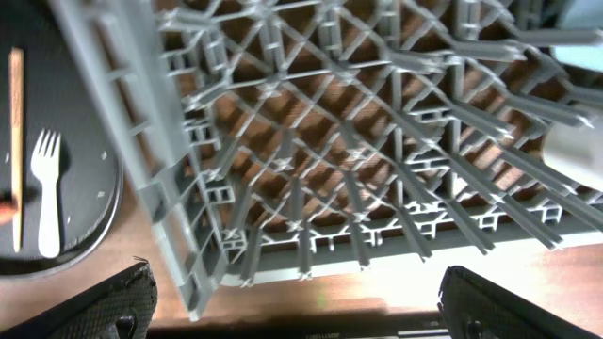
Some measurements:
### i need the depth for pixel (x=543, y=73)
Approximately 26.7cm

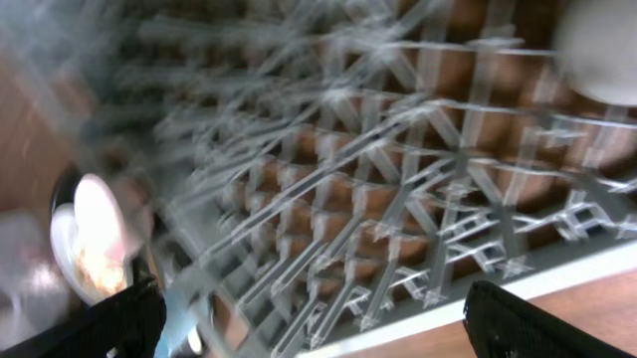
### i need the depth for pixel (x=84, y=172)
Approximately 50.0cm

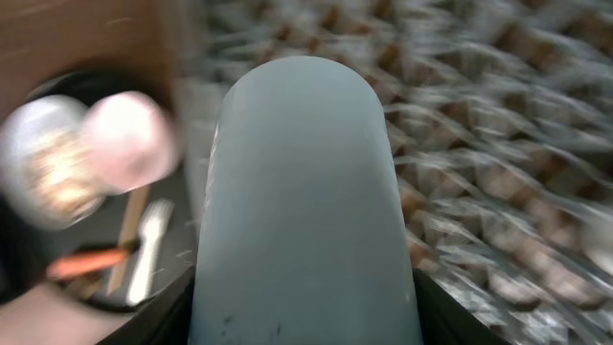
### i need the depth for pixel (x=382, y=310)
Approximately 6.8cm

